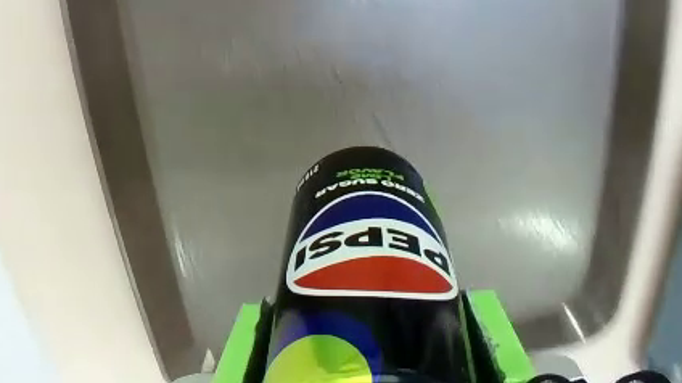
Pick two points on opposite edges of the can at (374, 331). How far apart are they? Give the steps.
Actual size ≈ 4.2 cm
Endpoints: (270, 338), (468, 325)
Size in pixels = √((468 - 270)² + (338 - 325)²) = 198 px
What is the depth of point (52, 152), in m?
0.274
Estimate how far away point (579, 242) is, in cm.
34.6
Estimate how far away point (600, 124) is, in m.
0.308
